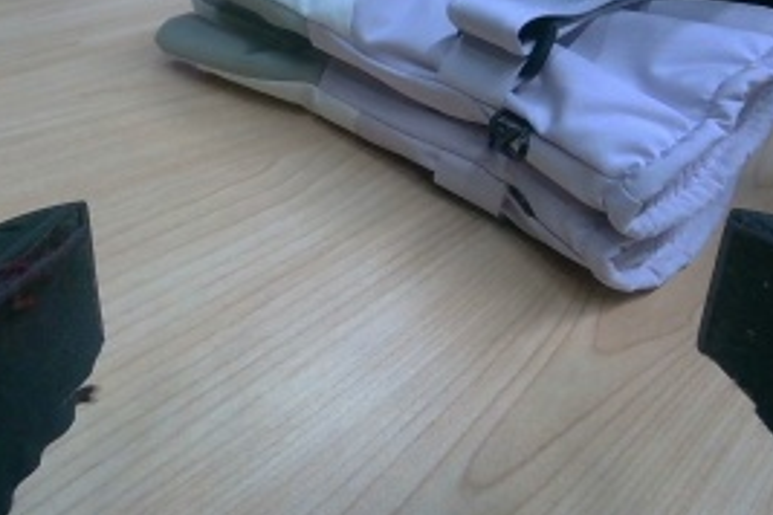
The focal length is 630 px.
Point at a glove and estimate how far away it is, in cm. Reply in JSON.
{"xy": [583, 94], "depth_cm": 16.8}
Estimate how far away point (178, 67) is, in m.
0.303
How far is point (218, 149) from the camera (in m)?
0.245
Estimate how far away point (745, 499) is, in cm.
13.9
